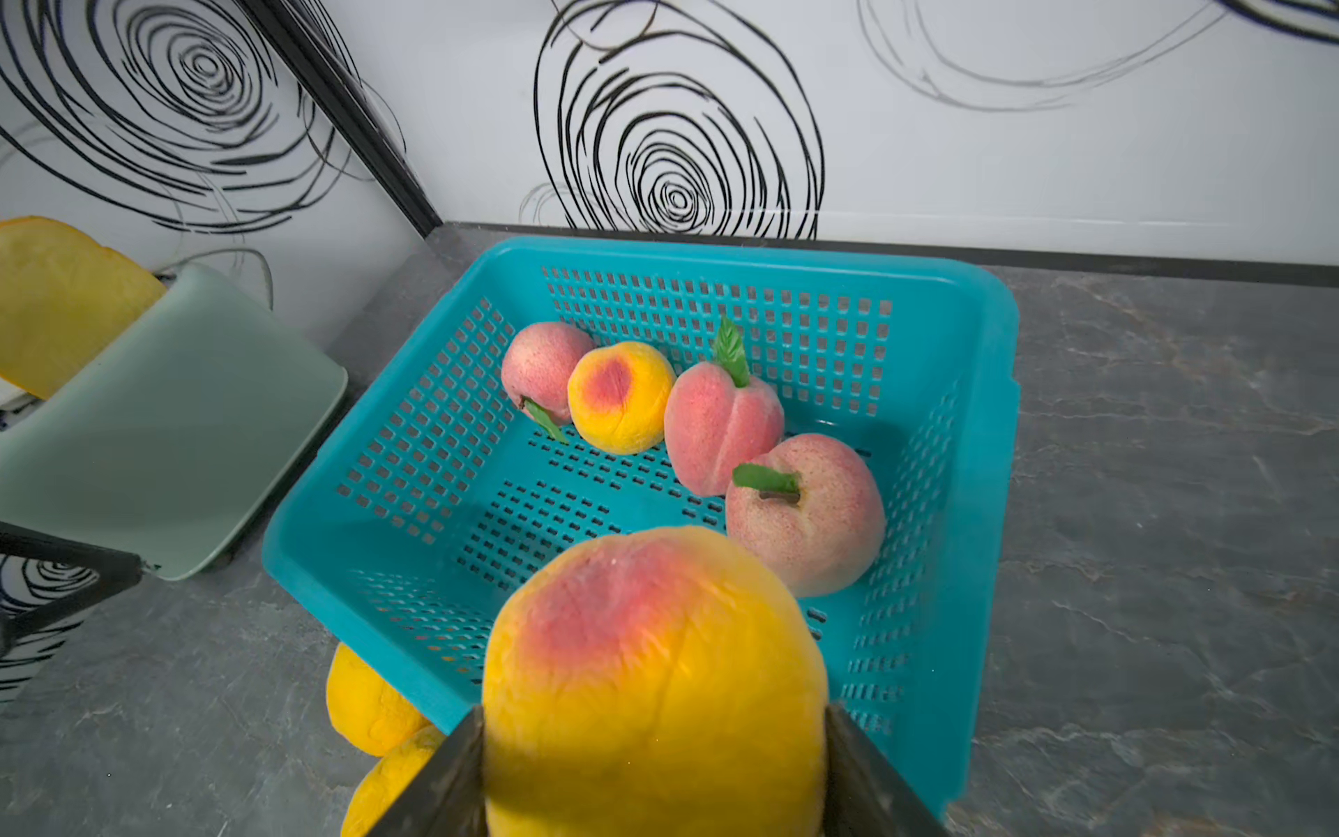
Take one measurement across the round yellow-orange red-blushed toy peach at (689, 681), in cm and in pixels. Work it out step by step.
True size ≈ 6.3 cm
Opposite edges: (484, 681), (826, 681)
Size in the image = 826 − 484 = 342 px
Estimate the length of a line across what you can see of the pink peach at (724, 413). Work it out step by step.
True size ≈ 6.8 cm
Opposite edges: (671, 463), (760, 380)
Size in the image = √((760 − 671)² + (463 − 380)²) = 122 px
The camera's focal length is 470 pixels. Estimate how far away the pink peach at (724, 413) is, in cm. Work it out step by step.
Distance from the camera = focal length × true size ÷ size in the image = 470 × 6.8 ÷ 122 = 26.2 cm
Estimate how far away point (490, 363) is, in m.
0.377
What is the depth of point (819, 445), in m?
0.236
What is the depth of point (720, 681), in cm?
7.7
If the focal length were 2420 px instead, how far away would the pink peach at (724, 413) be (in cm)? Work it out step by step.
Distance from the camera = focal length × true size ÷ size in the image = 2420 × 6.8 ÷ 122 = 134.9 cm
